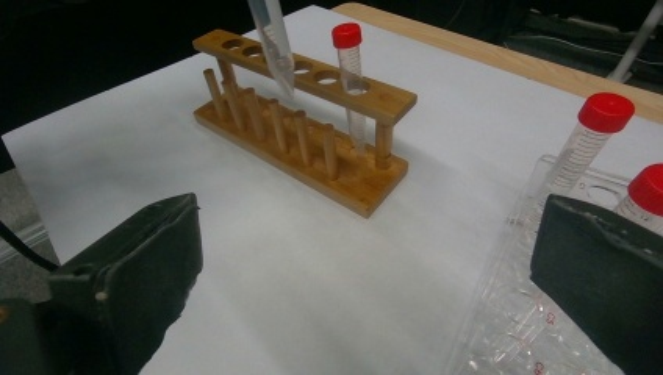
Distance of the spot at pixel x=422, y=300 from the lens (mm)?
238
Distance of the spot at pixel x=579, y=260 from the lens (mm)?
72
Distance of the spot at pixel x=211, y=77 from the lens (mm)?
328
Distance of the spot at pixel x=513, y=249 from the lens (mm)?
183
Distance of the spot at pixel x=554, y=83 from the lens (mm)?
439
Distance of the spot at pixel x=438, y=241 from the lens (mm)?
269
